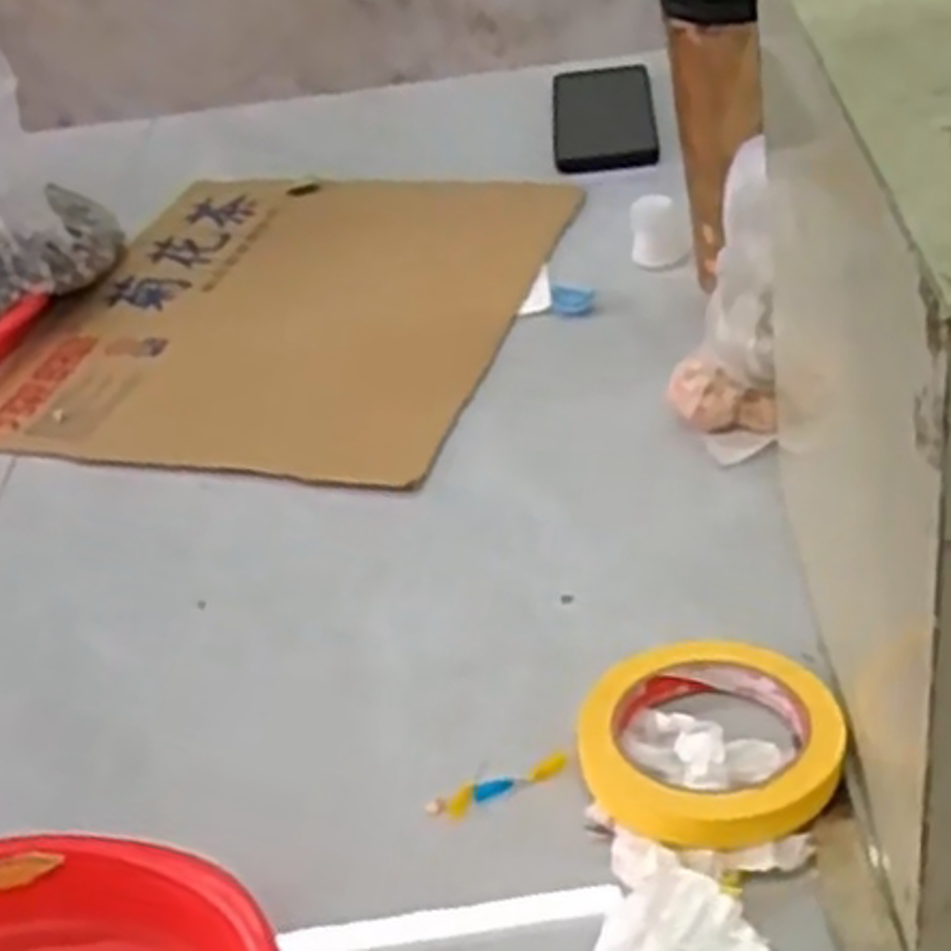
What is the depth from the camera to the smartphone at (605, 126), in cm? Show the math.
Opposite edges: (605, 67), (605, 170)
Actual size parallel to the image plane ≈ 7.9 cm
Size in pixels = 170 − 67 = 103 px
Focal length ≈ 1400 px
Depth = focal length × actual size ÷ size in pixels = 1400 × 7.9 ÷ 103 = 107.4 cm
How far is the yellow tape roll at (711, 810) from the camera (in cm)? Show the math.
Opposite edges: (576, 742), (848, 742)
Actual size parallel to the image plane ≈ 11.3 cm
Size in pixels = 848 − 576 = 272 px
Depth = focal length × actual size ÷ size in pixels = 1400 × 11.3 ÷ 272 = 58.2 cm
